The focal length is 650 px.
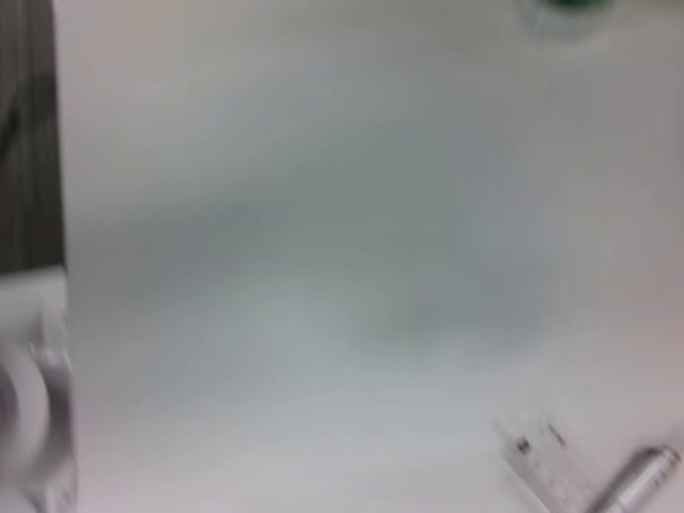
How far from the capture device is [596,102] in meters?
0.361

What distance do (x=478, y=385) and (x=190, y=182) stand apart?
0.184m

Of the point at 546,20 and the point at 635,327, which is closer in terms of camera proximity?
the point at 635,327

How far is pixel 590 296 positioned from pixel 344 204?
0.134 m

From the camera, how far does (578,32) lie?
375 millimetres

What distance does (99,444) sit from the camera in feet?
1.018

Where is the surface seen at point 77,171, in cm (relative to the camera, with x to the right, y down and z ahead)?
(-14.7, -4.7, 35.4)

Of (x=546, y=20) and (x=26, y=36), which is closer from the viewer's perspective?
(x=546, y=20)

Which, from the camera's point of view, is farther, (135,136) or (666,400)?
(135,136)

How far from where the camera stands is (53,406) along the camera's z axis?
0.316m

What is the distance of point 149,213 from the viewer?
346 mm

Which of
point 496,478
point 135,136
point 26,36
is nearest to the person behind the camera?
point 496,478

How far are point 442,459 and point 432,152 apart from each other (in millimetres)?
160

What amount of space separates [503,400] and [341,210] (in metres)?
0.127

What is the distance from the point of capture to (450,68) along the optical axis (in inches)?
14.56

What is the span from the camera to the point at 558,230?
33.8cm

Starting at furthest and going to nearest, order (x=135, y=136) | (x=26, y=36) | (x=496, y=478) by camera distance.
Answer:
(x=26, y=36) → (x=135, y=136) → (x=496, y=478)

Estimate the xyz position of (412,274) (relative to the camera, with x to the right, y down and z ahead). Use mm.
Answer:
(32, 8, 332)

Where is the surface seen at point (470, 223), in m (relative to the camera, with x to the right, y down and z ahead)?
(0.064, -0.018, 0.340)

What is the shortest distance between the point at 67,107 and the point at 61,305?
0.115 metres

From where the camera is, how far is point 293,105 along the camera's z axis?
365mm

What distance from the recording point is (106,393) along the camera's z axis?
1.038ft

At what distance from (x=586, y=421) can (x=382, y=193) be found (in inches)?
5.95
